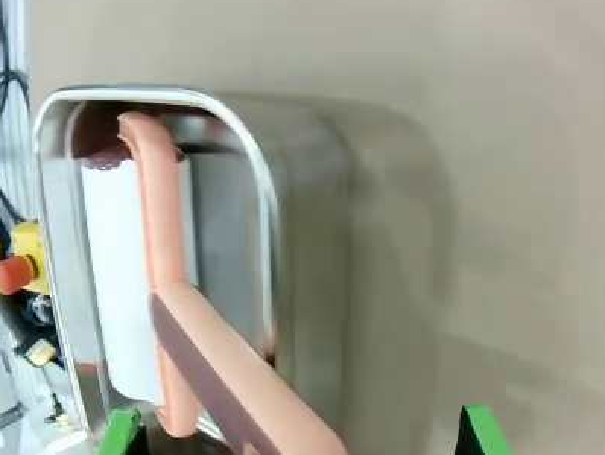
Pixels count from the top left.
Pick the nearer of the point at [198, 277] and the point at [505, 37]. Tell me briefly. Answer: That's the point at [505, 37].
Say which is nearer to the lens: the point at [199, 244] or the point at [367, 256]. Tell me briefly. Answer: Pretty sure it's the point at [367, 256].
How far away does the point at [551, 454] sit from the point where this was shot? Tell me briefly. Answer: I'd estimate 164 millimetres.
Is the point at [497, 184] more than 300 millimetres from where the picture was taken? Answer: no
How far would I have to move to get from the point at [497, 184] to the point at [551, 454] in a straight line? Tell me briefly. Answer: roughly 94 millimetres
